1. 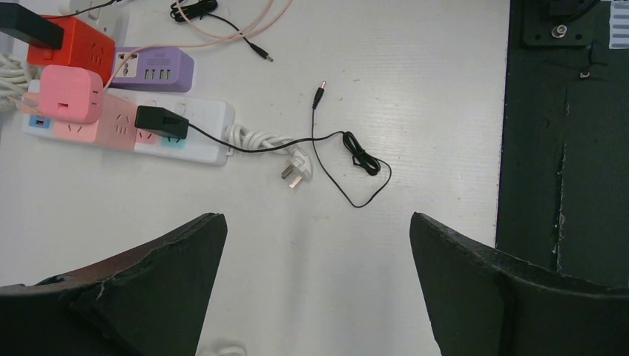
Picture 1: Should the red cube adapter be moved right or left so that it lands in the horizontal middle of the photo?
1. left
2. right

2.

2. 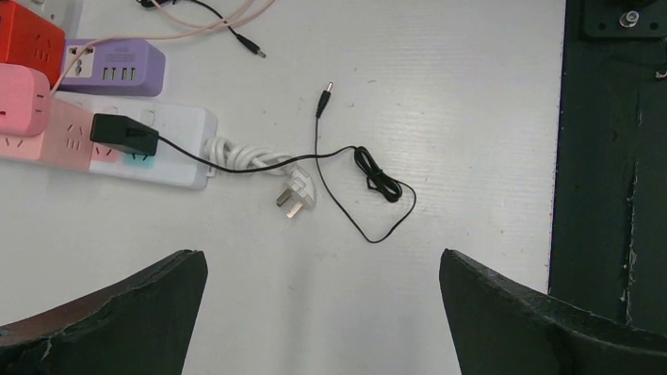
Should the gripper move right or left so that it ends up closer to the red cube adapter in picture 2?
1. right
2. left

2.

